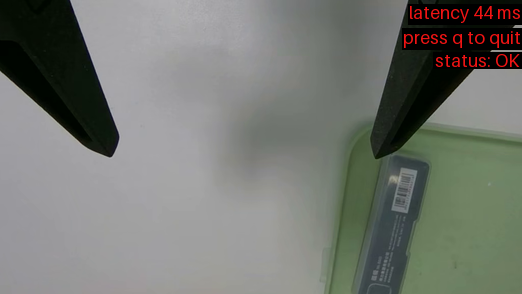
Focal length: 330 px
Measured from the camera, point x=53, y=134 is 0.270 metres away.
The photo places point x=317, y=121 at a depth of 0.262 metres.
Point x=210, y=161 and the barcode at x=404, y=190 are 0.154 metres apart.
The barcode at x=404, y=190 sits 0.250 metres from the camera.
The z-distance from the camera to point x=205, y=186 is 0.273 metres.
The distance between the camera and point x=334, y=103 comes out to 0.260 metres.
